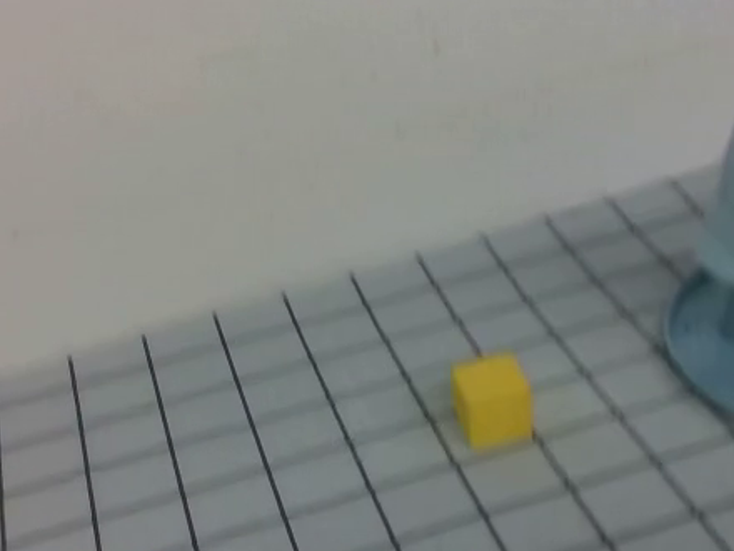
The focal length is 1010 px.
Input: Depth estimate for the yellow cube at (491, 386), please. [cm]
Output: 59.6 cm.
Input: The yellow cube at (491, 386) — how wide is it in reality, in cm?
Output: 4.7 cm.
